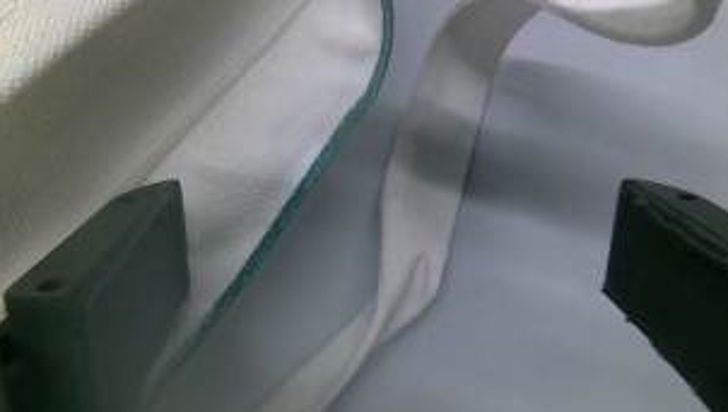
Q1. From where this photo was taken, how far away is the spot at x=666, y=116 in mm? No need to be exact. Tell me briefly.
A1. 158 millimetres, roughly.

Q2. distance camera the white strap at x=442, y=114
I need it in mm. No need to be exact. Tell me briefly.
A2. Maybe 169 millimetres.

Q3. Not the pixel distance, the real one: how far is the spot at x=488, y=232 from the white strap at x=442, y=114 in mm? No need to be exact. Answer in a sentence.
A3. It comes to 41 millimetres.

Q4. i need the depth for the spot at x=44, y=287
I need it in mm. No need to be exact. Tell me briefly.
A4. About 62 millimetres.

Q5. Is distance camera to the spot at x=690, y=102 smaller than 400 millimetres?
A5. yes

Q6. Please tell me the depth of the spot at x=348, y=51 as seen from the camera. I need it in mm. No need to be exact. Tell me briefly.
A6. Around 109 millimetres.

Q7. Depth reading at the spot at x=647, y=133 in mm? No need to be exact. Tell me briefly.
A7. About 158 millimetres from the camera.

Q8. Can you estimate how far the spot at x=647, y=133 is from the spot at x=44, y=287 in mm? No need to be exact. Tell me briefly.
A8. Estimated: 159 millimetres.

